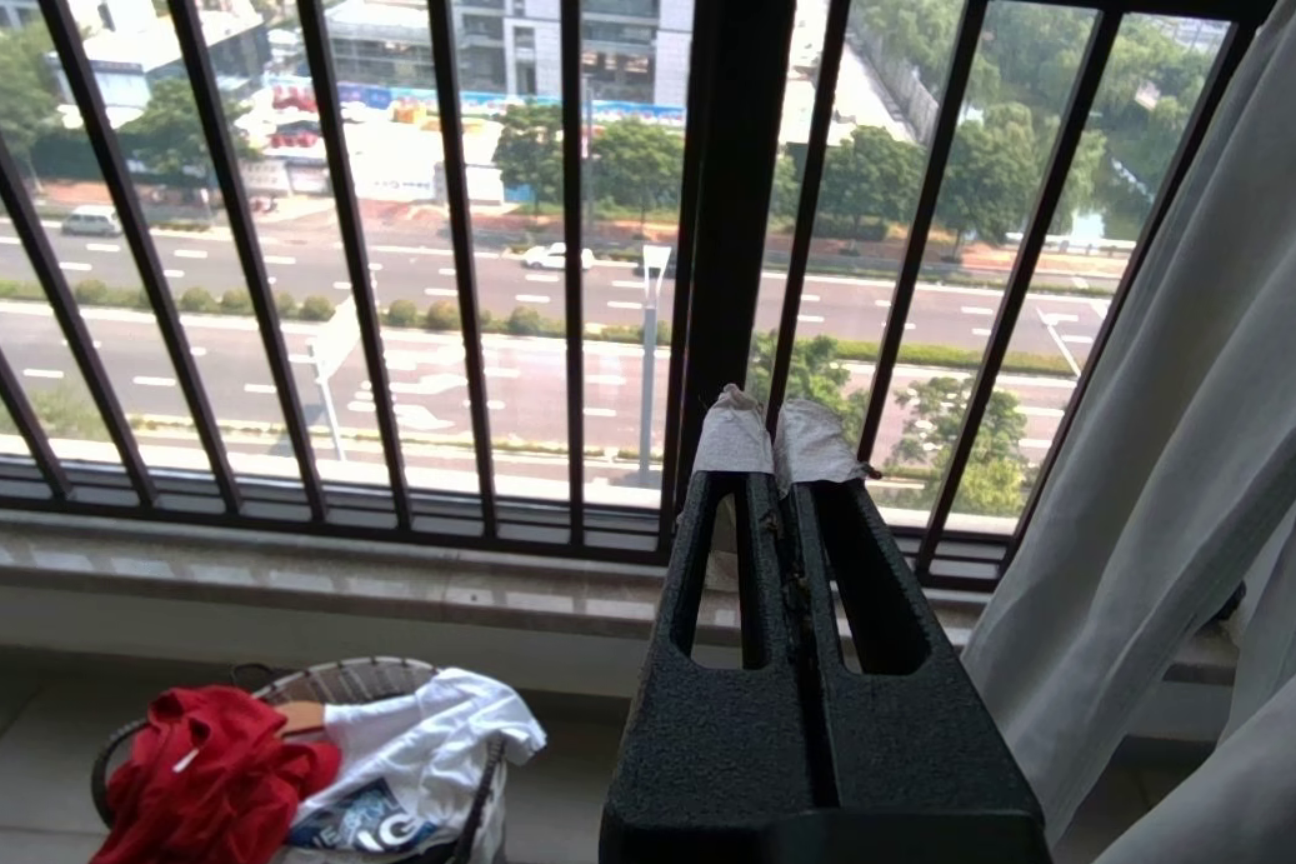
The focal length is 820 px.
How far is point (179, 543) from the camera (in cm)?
119.8
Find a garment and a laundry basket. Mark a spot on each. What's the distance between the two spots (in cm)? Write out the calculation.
Garment: pixel (211, 780), depth ≈ 77.1 cm
Laundry basket: pixel (329, 682), depth ≈ 98.7 cm
Gap in the image plane ≈ 3.8 cm
Depth gap = 98.7 − 77.1 = 21.6 cm
Straight-line distance = √(gap in the image plane² + depth gap²) = √(3.8² + 21.6²) = 21.9 cm
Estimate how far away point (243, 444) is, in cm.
116.3
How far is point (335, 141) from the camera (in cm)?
85.9
